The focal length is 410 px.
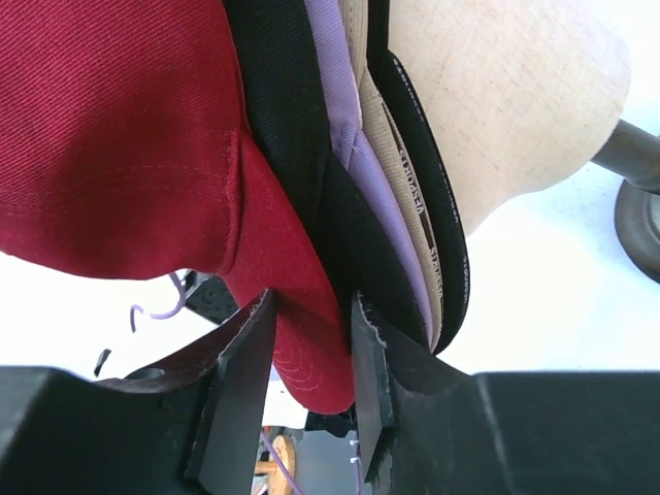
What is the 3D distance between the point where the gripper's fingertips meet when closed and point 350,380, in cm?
3.5

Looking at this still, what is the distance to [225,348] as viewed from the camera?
8.9 centimetres

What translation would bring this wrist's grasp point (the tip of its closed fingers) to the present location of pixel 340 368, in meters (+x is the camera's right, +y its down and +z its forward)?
(0.010, 0.027, 0.004)

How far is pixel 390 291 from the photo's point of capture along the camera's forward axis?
5.16 inches

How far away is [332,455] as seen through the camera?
0.820 m

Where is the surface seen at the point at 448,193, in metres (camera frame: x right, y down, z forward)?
(0.037, -0.019, 0.127)

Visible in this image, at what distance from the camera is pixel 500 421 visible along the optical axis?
0.034 metres

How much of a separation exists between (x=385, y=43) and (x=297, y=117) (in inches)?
1.26

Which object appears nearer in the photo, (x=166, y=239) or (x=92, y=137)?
(x=92, y=137)

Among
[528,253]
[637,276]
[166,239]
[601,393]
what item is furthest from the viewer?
[528,253]

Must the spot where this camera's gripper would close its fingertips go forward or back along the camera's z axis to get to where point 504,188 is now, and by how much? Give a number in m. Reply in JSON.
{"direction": "forward", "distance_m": 0.033}

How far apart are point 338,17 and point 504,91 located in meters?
0.084

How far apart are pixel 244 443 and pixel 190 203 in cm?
7.3

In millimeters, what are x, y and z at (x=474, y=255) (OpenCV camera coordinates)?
(200, 2, 558)

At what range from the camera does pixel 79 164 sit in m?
0.109

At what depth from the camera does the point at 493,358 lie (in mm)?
489

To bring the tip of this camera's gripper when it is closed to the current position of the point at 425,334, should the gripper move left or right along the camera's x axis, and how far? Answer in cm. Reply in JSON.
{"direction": "right", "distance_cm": 3.9}

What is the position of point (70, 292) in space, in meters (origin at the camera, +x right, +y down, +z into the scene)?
(-0.520, 0.077, 0.801)

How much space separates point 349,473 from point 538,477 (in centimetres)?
81.5

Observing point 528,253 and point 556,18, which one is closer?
point 556,18

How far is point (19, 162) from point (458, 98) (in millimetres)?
137

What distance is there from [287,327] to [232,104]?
83 mm

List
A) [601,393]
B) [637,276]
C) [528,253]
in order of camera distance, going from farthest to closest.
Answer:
1. [528,253]
2. [637,276]
3. [601,393]

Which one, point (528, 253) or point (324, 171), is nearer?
point (324, 171)

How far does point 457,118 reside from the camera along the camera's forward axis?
0.148 m

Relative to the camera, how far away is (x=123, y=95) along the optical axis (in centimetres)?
9.8

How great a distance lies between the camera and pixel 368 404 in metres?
0.095
